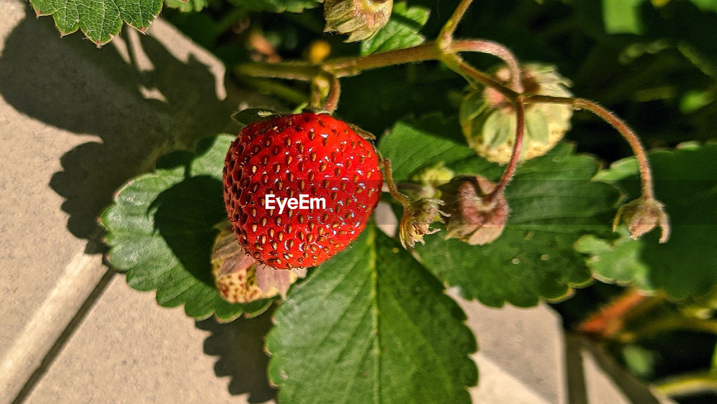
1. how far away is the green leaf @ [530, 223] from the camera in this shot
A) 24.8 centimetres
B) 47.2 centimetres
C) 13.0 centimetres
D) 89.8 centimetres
C
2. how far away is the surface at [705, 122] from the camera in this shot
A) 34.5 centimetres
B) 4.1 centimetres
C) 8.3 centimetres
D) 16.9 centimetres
D
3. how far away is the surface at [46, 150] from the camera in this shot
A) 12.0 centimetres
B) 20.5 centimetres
A
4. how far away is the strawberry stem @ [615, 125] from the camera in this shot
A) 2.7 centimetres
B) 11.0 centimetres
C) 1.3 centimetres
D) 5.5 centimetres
B
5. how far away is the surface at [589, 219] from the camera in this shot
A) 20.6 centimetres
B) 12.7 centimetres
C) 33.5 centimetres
B
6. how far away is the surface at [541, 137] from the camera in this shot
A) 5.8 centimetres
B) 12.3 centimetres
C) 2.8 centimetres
B
